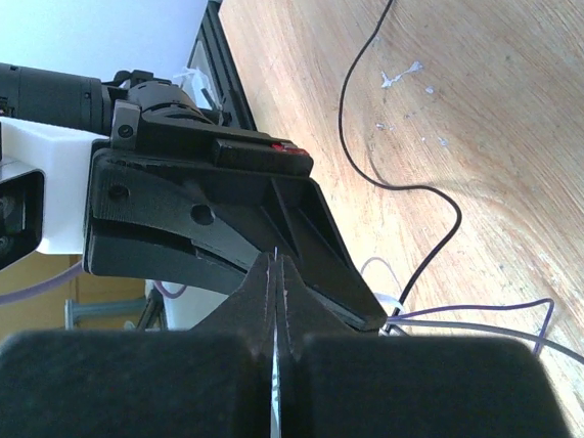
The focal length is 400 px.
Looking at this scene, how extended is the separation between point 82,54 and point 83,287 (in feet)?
9.82

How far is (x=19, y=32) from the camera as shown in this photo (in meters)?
0.61

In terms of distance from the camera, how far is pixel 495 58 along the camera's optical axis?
0.780 ft

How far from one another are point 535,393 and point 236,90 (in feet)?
1.85

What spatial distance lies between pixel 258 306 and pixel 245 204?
94mm

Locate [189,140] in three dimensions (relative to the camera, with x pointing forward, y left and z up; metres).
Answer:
(0.176, 0.045, 0.034)

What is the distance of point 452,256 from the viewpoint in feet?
0.86

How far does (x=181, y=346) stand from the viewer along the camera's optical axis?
0.109 feet

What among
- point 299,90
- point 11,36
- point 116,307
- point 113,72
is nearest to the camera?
point 299,90

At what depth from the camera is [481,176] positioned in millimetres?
245

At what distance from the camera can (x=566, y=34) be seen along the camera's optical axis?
0.21 metres

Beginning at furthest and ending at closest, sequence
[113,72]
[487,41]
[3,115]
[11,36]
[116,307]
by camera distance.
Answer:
[116,307] > [113,72] > [11,36] > [487,41] > [3,115]

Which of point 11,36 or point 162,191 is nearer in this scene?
point 162,191

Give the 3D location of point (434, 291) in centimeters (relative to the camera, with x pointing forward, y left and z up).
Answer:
(27.4, -9.7, -4.9)

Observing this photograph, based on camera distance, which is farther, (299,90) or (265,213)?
(299,90)

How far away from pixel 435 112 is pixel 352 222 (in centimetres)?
11.5

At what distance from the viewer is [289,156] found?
0.624ft

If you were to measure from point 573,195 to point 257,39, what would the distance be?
423 millimetres

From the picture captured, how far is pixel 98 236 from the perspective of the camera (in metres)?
0.16

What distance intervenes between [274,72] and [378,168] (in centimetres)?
22.1

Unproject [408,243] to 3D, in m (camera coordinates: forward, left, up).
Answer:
(0.294, -0.085, -0.017)

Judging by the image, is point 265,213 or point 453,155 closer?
point 265,213

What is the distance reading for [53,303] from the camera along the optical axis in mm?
3114
